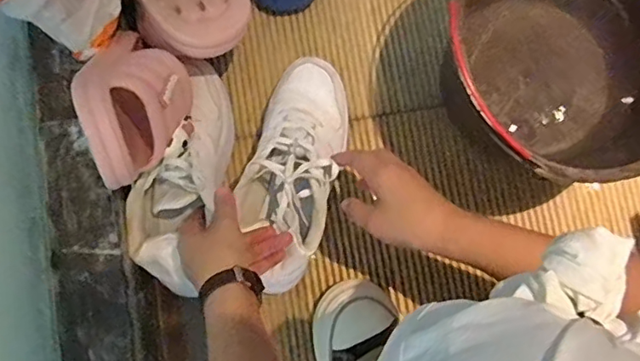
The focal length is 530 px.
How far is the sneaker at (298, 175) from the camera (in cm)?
57.3
